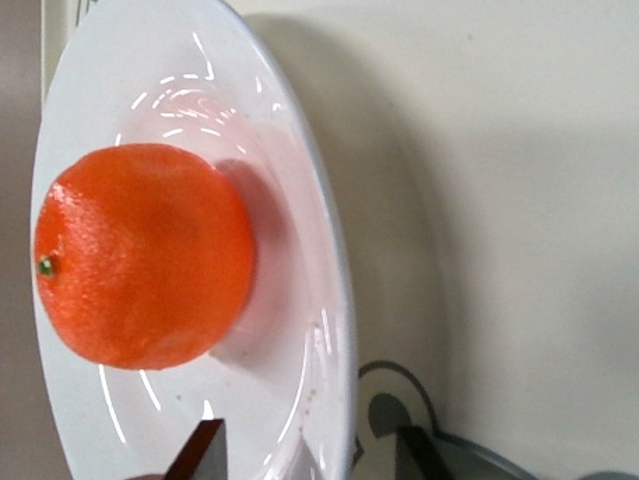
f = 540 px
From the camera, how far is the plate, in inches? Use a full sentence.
The camera is separated from the plate by 7.0 inches.
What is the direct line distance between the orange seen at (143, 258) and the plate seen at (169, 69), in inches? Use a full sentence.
Measured point to point, the orange and the plate are 2.8 inches apart.
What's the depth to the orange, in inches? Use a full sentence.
Seen from the camera, the orange lies at a depth of 5.7 inches.
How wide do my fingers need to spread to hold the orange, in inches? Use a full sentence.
The true width of the orange is 2.4 inches.
